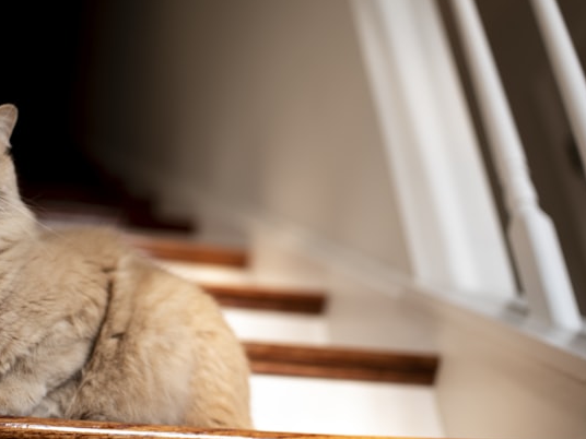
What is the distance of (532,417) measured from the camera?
1.08 meters

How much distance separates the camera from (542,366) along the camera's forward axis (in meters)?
1.08

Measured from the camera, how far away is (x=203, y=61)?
2.89 meters

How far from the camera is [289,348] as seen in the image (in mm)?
1224

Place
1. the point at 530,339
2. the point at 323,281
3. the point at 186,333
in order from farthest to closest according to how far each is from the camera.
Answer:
the point at 323,281 → the point at 530,339 → the point at 186,333

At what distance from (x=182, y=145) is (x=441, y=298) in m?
2.05

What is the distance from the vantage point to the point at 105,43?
4207 millimetres

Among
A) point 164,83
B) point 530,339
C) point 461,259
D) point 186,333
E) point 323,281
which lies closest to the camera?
point 186,333

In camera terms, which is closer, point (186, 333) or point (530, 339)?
point (186, 333)

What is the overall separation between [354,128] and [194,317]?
92 cm

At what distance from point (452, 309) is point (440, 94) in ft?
1.70

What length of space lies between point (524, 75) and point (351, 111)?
54 cm

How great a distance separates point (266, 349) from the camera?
1212mm

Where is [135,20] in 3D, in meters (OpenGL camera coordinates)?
(-1.02, 1.29, -3.91)

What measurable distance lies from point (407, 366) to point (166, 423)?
1.95ft

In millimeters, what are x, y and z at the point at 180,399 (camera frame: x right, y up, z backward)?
(-155, -248, -856)

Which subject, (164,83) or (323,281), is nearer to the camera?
(323,281)

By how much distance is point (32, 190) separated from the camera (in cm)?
95

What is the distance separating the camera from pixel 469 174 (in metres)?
1.48

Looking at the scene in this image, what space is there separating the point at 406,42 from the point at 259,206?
911 millimetres

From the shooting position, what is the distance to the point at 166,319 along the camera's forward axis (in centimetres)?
87

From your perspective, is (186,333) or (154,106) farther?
(154,106)

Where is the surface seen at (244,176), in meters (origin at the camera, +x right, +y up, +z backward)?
(-0.19, 0.17, -2.41)
